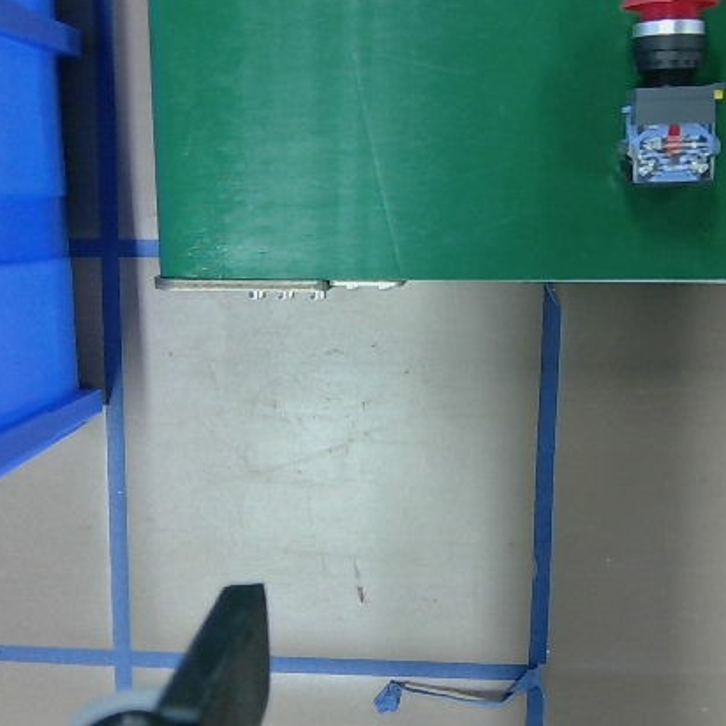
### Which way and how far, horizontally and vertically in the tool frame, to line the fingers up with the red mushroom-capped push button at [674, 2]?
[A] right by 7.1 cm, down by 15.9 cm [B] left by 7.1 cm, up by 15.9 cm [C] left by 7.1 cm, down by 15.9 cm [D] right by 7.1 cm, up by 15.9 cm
D

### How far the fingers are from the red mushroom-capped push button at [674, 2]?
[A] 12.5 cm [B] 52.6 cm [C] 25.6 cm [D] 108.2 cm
C

